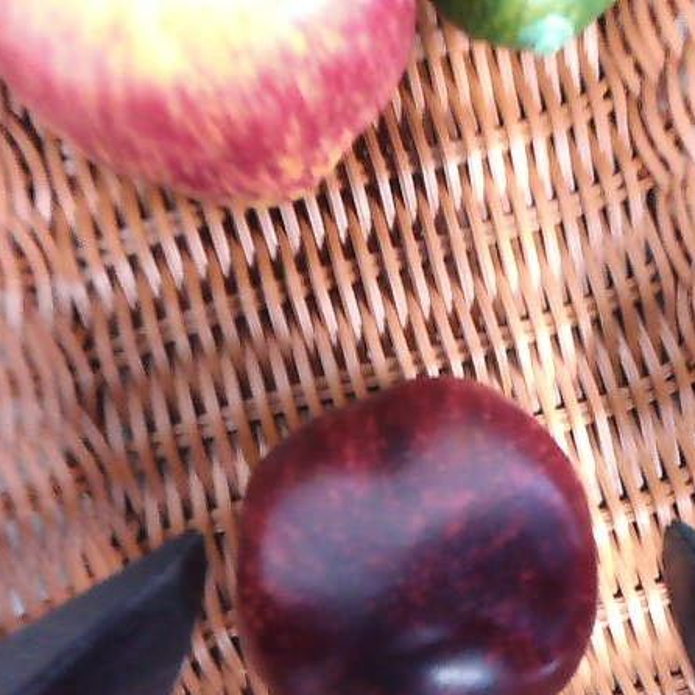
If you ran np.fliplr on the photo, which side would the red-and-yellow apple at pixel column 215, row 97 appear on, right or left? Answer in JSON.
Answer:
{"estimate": "right"}
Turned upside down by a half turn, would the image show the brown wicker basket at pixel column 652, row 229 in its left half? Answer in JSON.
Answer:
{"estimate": "yes"}
